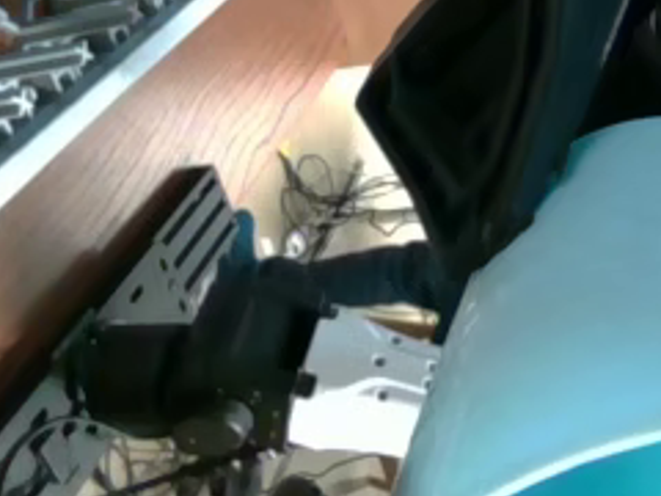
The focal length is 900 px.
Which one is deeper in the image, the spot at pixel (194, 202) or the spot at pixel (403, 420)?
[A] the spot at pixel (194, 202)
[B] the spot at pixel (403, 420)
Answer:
[A]
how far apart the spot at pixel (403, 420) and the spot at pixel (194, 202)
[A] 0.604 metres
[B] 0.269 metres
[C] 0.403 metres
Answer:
[B]
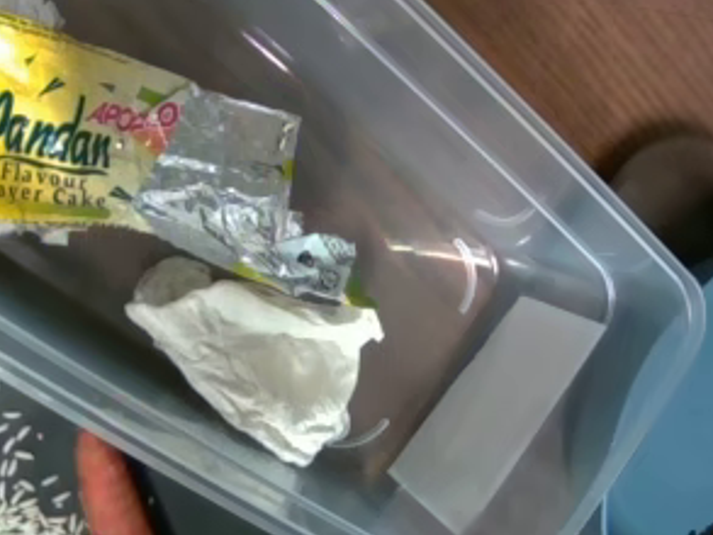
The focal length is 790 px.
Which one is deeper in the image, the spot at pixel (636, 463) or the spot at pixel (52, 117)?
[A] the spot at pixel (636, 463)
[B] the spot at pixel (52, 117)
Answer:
[A]
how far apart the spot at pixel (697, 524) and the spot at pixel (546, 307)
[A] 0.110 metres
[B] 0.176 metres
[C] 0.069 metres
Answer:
[B]
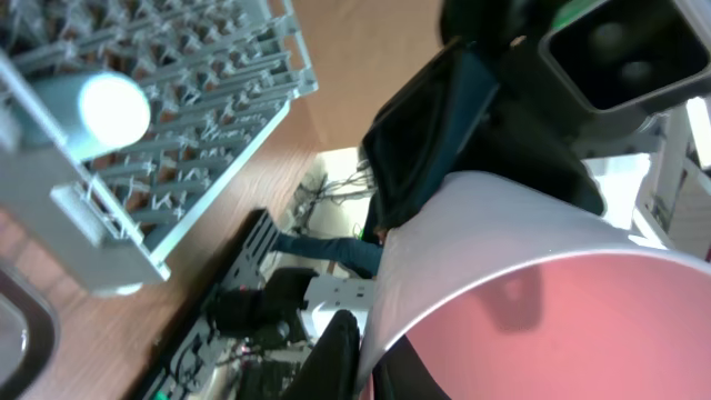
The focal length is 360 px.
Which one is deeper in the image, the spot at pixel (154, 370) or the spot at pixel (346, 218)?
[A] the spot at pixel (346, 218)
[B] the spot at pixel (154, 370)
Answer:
[A]
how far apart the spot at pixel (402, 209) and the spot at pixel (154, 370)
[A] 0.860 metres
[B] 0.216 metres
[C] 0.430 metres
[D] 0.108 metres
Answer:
[C]
